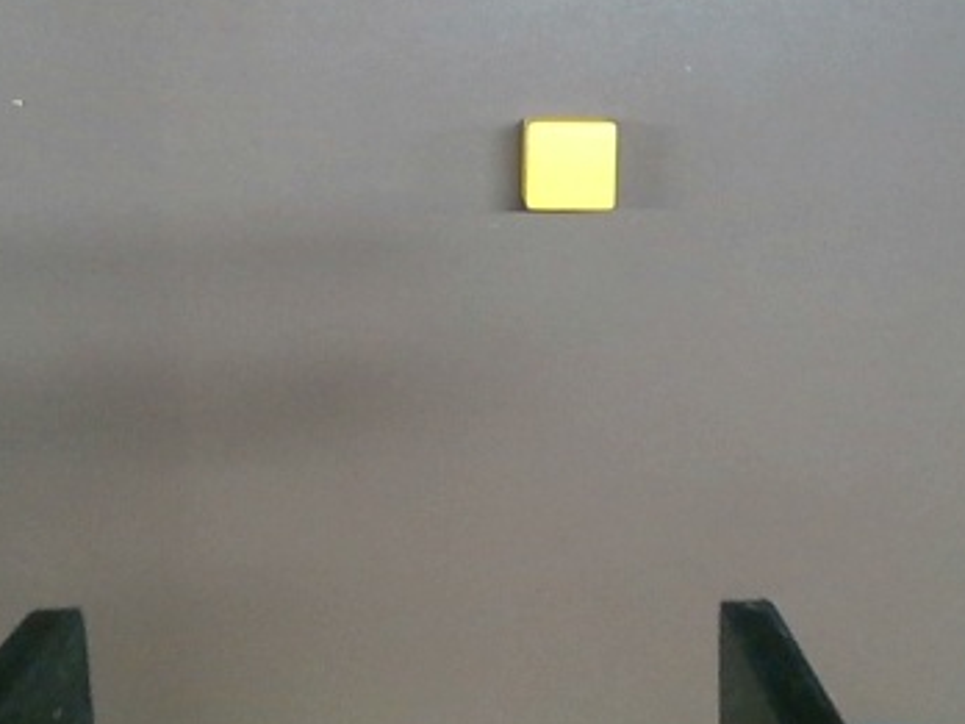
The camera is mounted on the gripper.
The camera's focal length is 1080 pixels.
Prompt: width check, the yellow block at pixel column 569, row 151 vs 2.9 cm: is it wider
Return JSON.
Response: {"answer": true}

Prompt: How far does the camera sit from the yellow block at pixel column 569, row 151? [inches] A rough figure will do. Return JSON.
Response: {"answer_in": 25}

